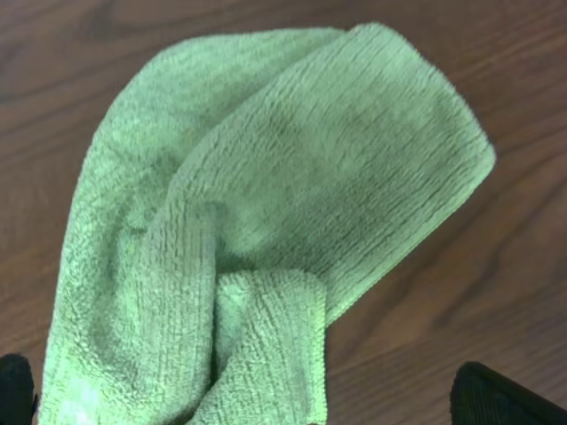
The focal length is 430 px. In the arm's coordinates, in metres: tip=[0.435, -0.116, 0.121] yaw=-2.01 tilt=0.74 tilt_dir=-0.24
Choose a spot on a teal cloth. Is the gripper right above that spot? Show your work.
Teal cloth: pixel (291, 149)
Where the gripper would land: (280, 379)
Gap right in the image: about 0.008 m
Gap up in the image: about 0.109 m
Image right, in the arm's axes = (cos(yaw), sin(yaw)) = (cos(-2.01), sin(-2.01)) = (-0.425, -0.905)
Image up, in the arm's axes = (-sin(yaw), cos(yaw)) = (0.905, -0.425)
Move = gap right * image right + gap up * image up = 0.008 * (-0.425, -0.905) + 0.109 * (0.905, -0.425) = (0.095, -0.054) m
New position = tip + move = (0.435, -0.116) + (0.095, -0.054) = (0.530, -0.170) m
Length of the move = sqrt(0.095^2 + (-0.054)^2) = 0.109 m
Lined up (within 0.02 m)? 0.109 >= 0.02, so no
